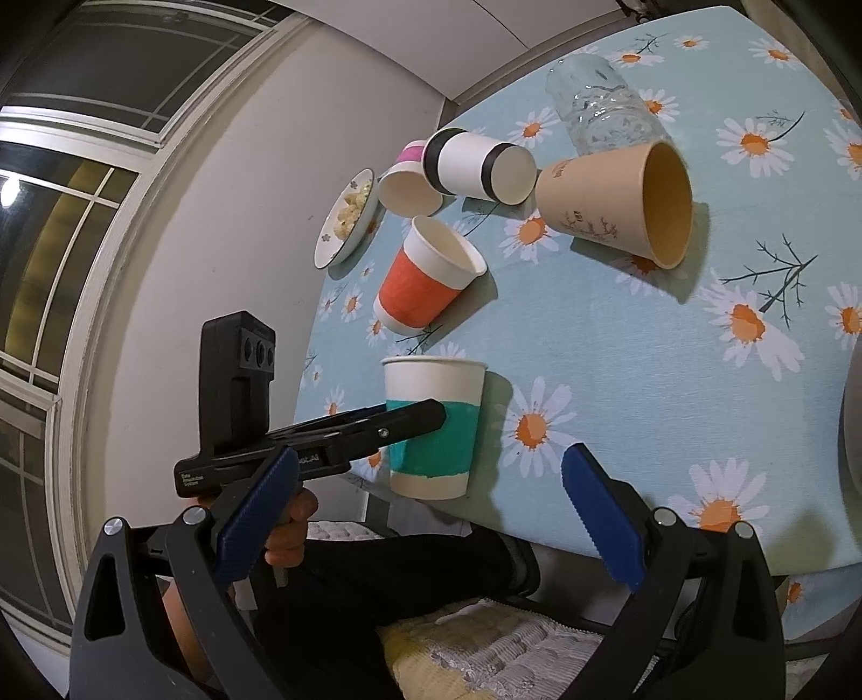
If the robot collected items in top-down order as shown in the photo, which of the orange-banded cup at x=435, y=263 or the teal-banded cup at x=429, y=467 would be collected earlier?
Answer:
The orange-banded cup
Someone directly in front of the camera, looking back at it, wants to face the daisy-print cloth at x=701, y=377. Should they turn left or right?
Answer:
Left
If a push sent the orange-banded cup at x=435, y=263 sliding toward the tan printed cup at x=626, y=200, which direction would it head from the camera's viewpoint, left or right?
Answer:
Right
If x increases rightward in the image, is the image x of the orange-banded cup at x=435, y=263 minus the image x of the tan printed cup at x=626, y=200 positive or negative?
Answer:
Negative
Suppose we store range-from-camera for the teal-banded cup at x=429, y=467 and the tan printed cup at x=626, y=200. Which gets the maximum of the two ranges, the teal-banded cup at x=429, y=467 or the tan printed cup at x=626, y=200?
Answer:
The teal-banded cup
